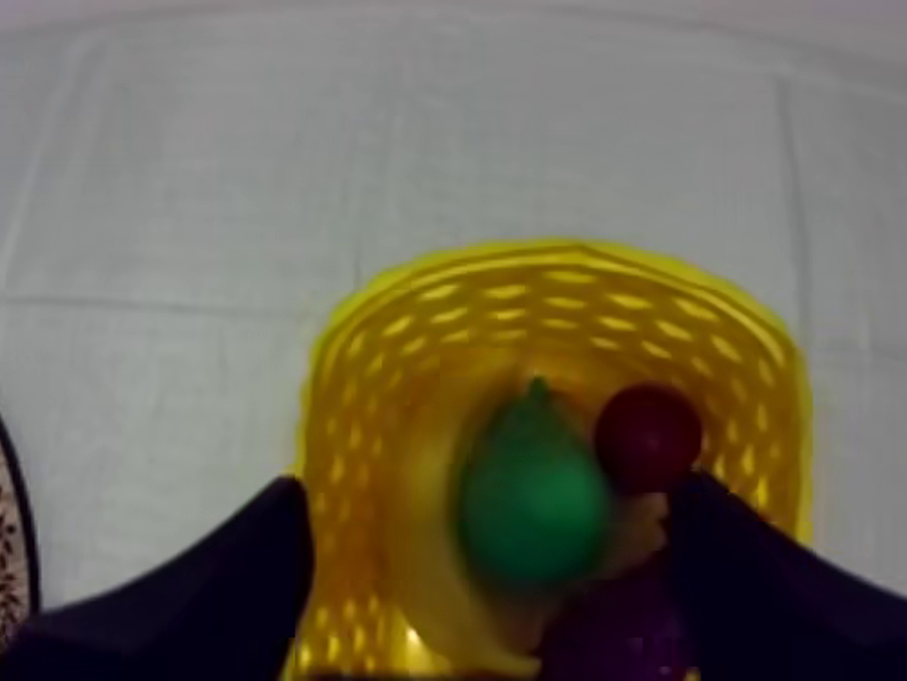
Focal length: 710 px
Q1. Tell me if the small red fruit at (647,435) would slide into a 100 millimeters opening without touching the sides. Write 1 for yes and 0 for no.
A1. 1

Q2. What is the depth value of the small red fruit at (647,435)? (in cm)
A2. About 28.8 centimeters.

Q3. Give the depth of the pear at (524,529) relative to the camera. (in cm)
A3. About 26.9 centimeters.

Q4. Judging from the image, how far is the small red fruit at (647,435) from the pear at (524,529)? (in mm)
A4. About 65 millimeters.

